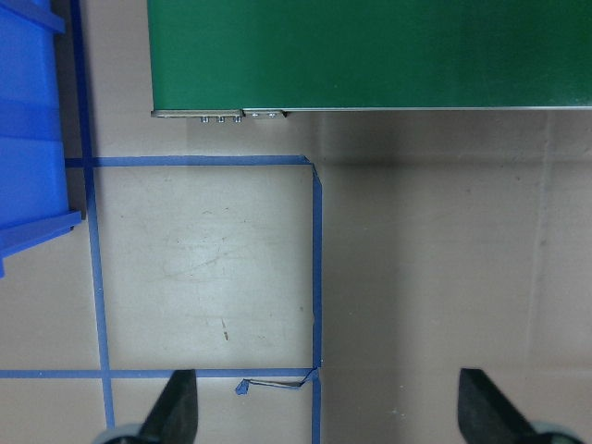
Q: Using depth, how far is the spot at pixel (x=553, y=277) from the spot at pixel (x=81, y=264)?
A: 51.8 centimetres
B: 28.1 centimetres
A: A
Q: Now find how far the spot at pixel (x=134, y=243) is from the spot at pixel (x=245, y=90).
A: 21.2 centimetres
B: 9.7 centimetres
A: A
Q: Give the depth of the spot at pixel (x=444, y=401) relative to the camera.
A: 24.3 centimetres
B: 11.9 centimetres
C: 49.8 centimetres
A: C
Q: Please identify which of the spot at pixel (x=245, y=90) and the spot at pixel (x=81, y=264) is nearest the camera.
A: the spot at pixel (x=245, y=90)
B: the spot at pixel (x=81, y=264)
A: A
Q: What is the distance between the camera and the spot at pixel (x=553, y=277)?
A: 31.6 centimetres
B: 71.0 centimetres
C: 47.3 centimetres
D: 106.5 centimetres
A: C
Q: Range to the spot at pixel (x=112, y=172)?
A: 45.1 centimetres
B: 98.9 centimetres
C: 217.1 centimetres
A: A
Q: How far away from the viewer does the spot at pixel (x=356, y=396) sit?
A: 238.3 centimetres
B: 49.6 centimetres
C: 141.2 centimetres
D: 83.7 centimetres
A: B
